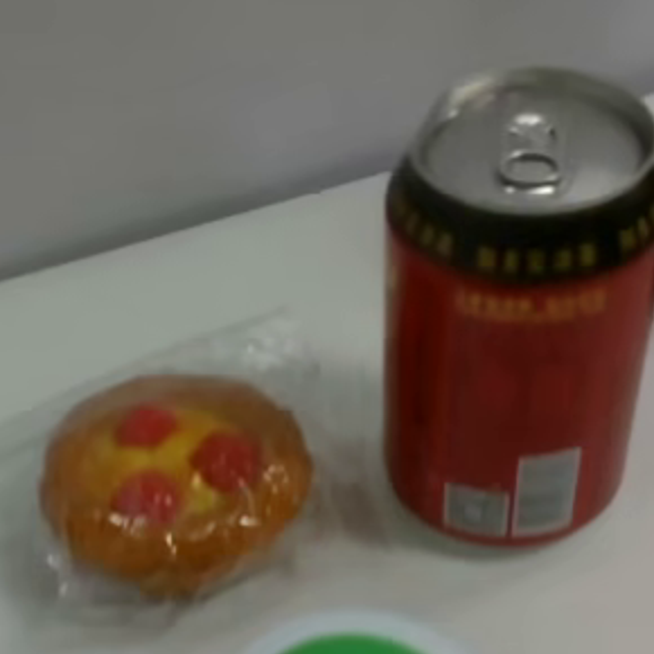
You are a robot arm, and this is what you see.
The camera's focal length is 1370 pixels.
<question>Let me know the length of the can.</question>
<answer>0.118 m</answer>
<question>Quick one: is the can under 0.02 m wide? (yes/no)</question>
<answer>no</answer>
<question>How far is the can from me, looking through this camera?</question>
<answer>0.286 m</answer>
